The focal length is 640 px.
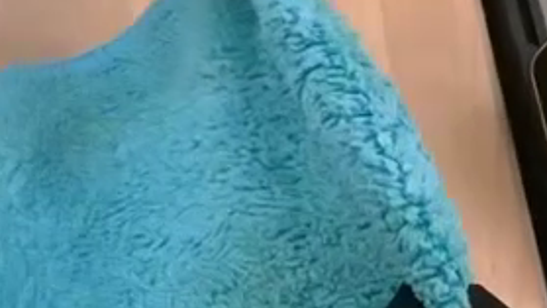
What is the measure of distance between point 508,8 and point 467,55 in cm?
3.7

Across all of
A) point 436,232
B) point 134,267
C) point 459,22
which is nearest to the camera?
point 436,232

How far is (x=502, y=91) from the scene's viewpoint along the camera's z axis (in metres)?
0.257

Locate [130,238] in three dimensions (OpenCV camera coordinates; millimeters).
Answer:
(-35, 21, 166)

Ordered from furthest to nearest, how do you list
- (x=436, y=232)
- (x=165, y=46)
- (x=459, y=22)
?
1. (x=459, y=22)
2. (x=165, y=46)
3. (x=436, y=232)

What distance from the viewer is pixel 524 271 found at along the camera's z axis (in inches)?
8.21

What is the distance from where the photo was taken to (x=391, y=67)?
247 mm

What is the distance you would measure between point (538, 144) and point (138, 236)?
151 mm

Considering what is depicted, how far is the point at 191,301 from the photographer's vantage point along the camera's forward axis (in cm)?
15.2

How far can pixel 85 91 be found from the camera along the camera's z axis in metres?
0.192

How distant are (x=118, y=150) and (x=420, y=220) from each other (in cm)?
9.8

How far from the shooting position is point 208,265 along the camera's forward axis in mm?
153

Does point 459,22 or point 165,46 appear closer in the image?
point 165,46

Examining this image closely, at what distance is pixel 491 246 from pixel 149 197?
0.117m

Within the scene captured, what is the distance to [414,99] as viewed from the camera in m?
0.240

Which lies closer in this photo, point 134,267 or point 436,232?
point 436,232

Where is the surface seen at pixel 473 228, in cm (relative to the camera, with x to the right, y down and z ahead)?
(7.0, 2.6, 21.4)

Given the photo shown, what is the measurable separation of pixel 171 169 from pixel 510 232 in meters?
0.122

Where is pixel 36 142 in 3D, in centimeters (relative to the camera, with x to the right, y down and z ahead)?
(-6.2, -0.3, 18.6)

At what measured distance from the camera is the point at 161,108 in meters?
0.178

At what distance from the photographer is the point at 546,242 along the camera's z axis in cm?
21.8

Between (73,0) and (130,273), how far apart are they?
0.111 meters

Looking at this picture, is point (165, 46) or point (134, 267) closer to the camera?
point (134, 267)
